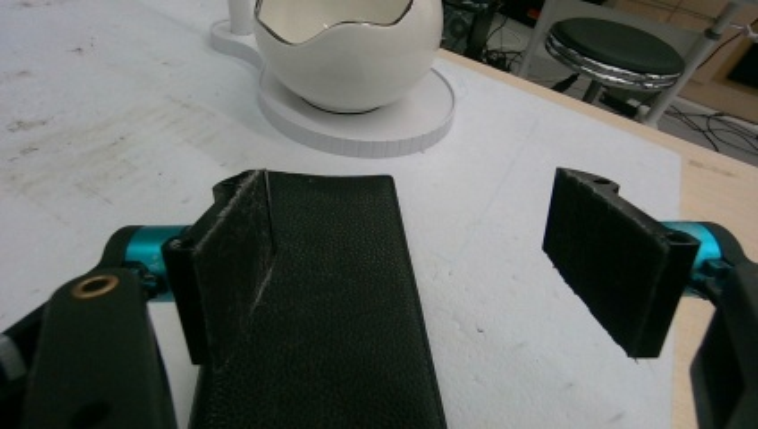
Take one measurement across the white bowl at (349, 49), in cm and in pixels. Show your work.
Physical size ~ 11.4 cm
Edges: (263, 56), (433, 56)
Size in the image = 433 - 263 = 170 px
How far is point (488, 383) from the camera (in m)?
0.178
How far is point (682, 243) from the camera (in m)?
0.071
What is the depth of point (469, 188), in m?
0.274
